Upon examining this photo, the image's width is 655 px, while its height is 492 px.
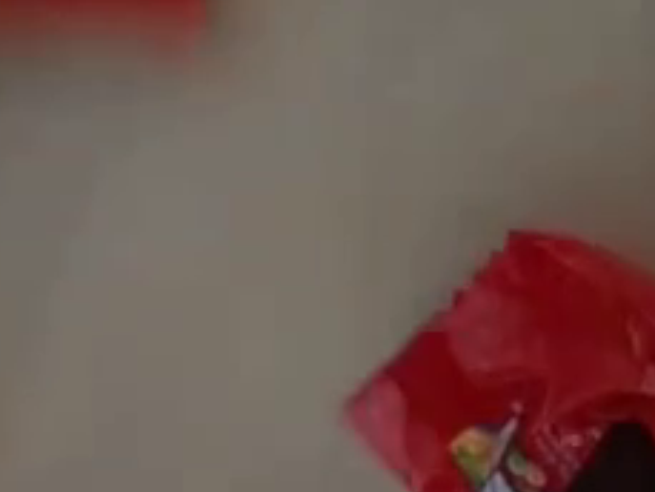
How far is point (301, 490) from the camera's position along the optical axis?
0.161 metres

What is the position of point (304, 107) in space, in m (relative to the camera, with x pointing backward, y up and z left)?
(-0.149, 0.021, 0.003)

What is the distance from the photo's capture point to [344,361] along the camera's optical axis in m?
0.154

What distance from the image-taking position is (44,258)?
0.568 ft

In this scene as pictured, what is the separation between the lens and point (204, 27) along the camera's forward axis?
154 millimetres

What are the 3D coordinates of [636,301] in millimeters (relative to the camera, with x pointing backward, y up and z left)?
(-115, -7, -40)

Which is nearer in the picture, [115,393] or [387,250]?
[387,250]

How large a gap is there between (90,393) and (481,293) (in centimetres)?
7.8

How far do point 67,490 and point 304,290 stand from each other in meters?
0.062

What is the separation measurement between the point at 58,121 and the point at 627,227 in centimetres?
9.5

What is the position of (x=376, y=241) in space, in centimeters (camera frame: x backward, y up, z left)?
(-14.8, 0.1, -0.8)

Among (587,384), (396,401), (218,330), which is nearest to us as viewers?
(587,384)

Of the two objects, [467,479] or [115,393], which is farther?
[115,393]

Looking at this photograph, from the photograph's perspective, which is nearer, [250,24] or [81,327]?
[250,24]

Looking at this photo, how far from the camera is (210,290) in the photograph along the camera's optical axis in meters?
0.161

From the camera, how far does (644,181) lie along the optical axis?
0.426 feet

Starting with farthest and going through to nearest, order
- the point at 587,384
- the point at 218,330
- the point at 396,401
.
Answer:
the point at 218,330 > the point at 396,401 > the point at 587,384

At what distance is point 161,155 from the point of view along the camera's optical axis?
16.1cm

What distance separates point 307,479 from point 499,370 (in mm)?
50

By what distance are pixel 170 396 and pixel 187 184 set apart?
0.121 feet

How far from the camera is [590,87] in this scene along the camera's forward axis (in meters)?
0.131

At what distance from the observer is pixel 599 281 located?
0.388 feet

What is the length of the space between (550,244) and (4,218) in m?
0.097
